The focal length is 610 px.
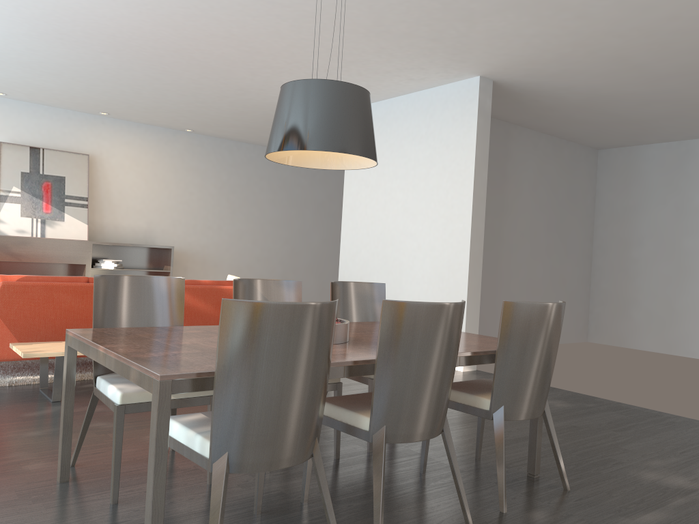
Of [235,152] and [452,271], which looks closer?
[452,271]

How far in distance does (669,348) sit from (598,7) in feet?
19.8

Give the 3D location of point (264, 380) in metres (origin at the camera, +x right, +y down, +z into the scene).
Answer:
(-0.28, 0.40, 1.98)

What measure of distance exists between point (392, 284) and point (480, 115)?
2212 mm

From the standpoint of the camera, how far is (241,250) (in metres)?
11.2

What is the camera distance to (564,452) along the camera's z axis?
148 inches

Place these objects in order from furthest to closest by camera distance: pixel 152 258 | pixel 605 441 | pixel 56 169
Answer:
pixel 152 258 > pixel 56 169 > pixel 605 441

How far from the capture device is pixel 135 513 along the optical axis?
8.33 feet

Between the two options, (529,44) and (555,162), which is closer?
(529,44)

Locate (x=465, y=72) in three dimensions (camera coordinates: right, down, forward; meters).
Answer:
(1.21, -1.93, 6.35)

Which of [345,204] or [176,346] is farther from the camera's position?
[345,204]

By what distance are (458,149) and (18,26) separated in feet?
14.9

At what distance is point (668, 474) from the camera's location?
3.44 metres

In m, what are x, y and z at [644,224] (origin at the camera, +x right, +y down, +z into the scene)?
(4.52, -0.50, 9.26)

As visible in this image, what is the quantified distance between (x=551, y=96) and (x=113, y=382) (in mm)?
5970

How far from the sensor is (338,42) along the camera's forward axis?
569 cm

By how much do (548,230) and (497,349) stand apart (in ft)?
21.9

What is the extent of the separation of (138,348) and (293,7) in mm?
3499

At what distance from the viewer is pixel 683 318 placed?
8.75 m

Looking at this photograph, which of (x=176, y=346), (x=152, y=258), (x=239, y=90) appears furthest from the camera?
(x=152, y=258)

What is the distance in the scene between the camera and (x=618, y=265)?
954 centimetres

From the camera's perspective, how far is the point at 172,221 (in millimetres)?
10309

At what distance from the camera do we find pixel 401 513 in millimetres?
2696
